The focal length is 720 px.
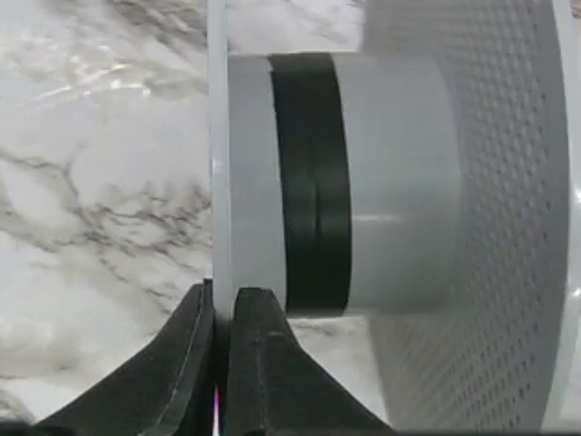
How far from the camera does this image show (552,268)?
0.459 feet

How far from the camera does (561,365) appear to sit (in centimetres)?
13.9

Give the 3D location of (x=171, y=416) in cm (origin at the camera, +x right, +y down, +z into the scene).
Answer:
(-1.3, 2.2, 8.1)

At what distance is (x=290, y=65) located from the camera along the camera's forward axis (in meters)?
0.191

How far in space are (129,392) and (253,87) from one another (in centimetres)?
11.2

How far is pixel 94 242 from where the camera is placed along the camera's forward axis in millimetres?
368

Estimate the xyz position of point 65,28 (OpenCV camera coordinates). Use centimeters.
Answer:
(-11.4, -9.6, 35.8)

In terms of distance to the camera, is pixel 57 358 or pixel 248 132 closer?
pixel 248 132

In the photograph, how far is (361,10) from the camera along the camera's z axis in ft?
1.236

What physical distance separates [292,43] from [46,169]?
5.60 inches

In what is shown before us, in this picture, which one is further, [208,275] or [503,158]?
[208,275]

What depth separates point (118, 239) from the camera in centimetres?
37.0

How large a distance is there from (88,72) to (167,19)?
48 millimetres

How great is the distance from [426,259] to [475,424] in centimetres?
4.1

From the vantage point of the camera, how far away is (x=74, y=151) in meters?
0.363

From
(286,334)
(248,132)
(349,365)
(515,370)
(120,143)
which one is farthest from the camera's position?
(349,365)

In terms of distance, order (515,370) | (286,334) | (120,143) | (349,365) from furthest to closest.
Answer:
(349,365)
(120,143)
(515,370)
(286,334)

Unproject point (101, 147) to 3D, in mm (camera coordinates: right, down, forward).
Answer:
(-97, -36, 365)

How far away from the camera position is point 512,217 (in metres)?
0.156

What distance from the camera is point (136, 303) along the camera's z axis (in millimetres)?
374

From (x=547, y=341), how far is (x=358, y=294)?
5.7cm

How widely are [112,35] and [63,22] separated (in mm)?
25

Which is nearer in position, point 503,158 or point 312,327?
point 503,158
